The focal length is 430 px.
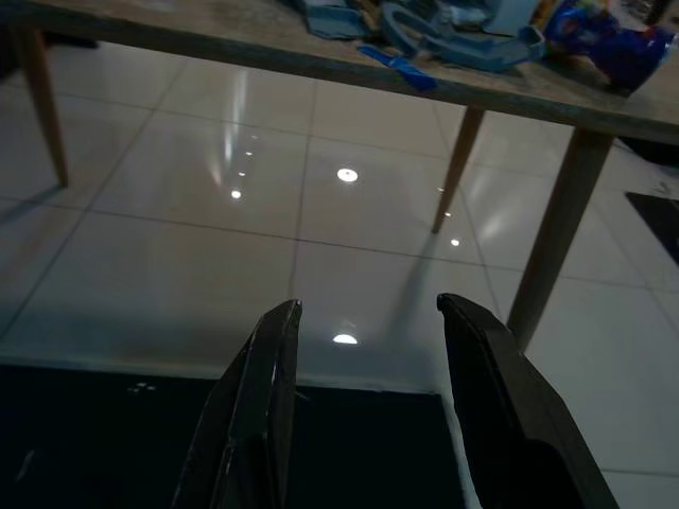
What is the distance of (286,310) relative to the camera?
96mm

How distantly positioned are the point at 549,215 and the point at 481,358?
0.576 m

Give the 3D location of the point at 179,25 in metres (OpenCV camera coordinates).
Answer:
(-0.121, -0.169, 0.327)

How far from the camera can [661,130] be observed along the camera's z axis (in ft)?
1.243

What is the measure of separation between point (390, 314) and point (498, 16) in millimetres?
756

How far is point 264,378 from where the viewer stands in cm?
7.6

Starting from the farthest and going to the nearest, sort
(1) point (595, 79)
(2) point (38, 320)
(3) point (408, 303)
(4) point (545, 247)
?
(3) point (408, 303), (2) point (38, 320), (4) point (545, 247), (1) point (595, 79)

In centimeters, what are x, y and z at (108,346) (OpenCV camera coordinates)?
(-47.5, 19.9, 89.4)

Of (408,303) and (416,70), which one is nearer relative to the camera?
(416,70)

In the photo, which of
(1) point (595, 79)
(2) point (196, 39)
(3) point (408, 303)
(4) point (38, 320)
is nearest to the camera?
(2) point (196, 39)

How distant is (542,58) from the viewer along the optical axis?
1.377 ft

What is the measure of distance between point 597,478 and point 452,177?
1.113 meters

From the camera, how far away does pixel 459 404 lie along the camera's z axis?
91 mm

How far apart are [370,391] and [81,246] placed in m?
0.769

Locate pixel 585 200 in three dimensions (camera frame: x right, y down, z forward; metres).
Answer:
(0.304, -0.060, 0.537)

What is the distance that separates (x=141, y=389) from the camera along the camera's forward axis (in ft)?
2.747

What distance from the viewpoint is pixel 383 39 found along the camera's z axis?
0.372 meters

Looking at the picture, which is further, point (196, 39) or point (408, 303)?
point (408, 303)

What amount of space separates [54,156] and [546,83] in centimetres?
112.4

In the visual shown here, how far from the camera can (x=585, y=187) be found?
528 mm

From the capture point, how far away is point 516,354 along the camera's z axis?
3.21 inches

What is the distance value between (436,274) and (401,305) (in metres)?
0.166

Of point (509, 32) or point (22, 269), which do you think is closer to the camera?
point (509, 32)
